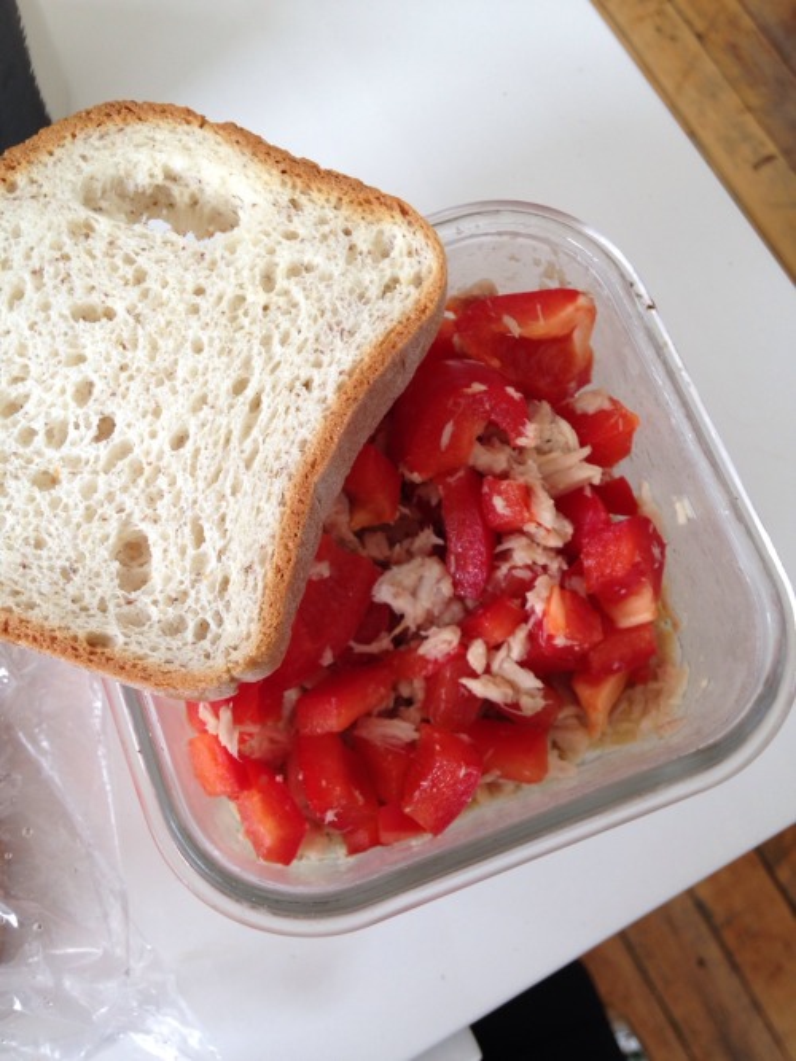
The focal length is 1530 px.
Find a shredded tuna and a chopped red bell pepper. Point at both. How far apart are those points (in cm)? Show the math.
Shredded tuna: at (416, 590), depth: about 39.6 cm
Chopped red bell pepper: at (325, 603), depth: about 39.3 cm
Offset in the image plane: about 2.4 cm
Depth offset = 39.6 - 39.3 = 0.3 cm
Total distance = sqrt(offset in the image plane^2 + depth offset^2) = sqrt(2.4^2 + 0.3^2) = 2.4 cm
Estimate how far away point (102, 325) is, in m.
0.388
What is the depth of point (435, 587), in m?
0.396
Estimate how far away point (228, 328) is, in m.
0.388
